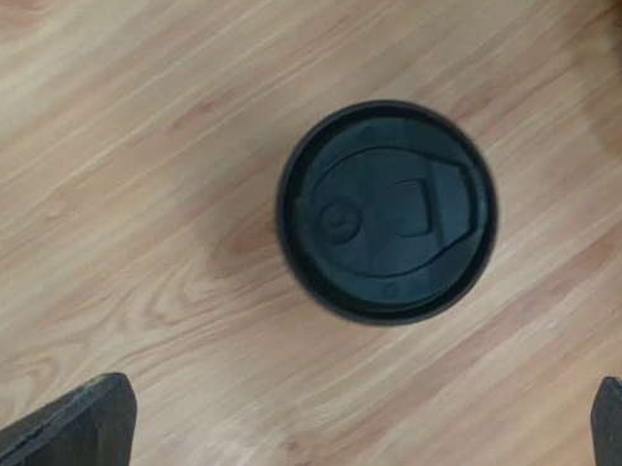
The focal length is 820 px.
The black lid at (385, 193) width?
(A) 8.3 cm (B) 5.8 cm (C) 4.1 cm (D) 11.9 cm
A
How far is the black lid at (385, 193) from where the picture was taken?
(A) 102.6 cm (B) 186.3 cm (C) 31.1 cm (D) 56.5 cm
C
